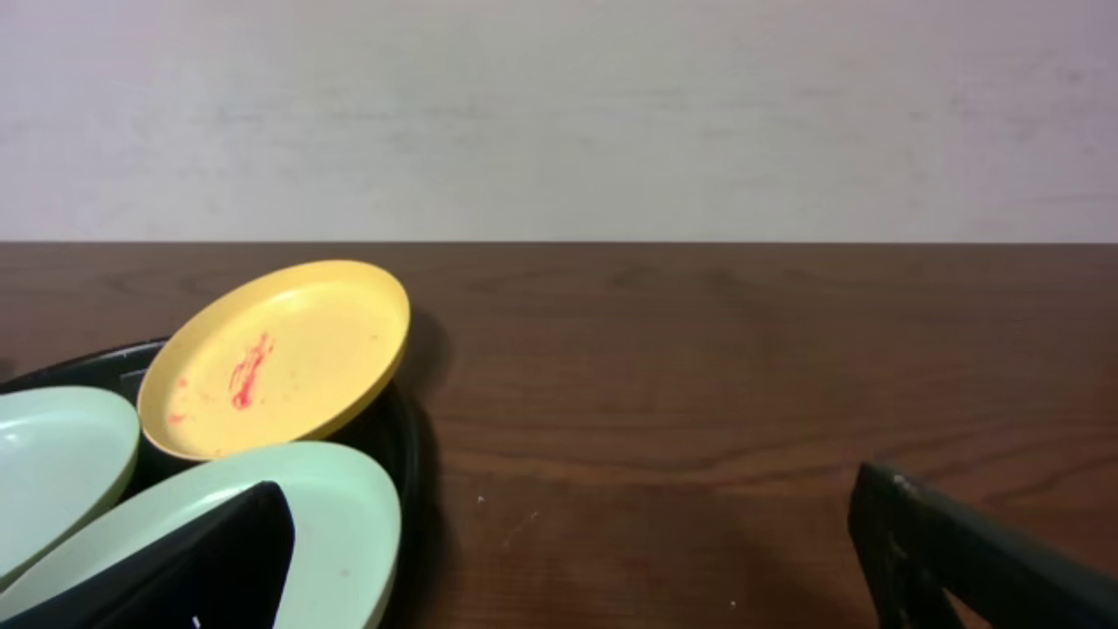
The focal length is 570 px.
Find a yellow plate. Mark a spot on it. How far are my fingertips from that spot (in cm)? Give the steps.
Where the fingertips would meet: pixel (552, 520), depth ≈ 9.5 cm
Yellow plate: pixel (280, 350), depth ≈ 40.5 cm
Ahead = object depth − fingertip depth = 40.5 − 9.5 = 31.0 cm
Right of the fingertips ≈ -19.6 cm
Down from the fingertips ≈ -0.8 cm
Straight-line distance = √(ahead² + right² + down²) = √(31.0² + (-19.6)² + (-0.8)²) = 36.7 cm
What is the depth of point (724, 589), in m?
0.266
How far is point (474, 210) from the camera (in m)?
0.599
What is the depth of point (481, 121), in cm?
55.1
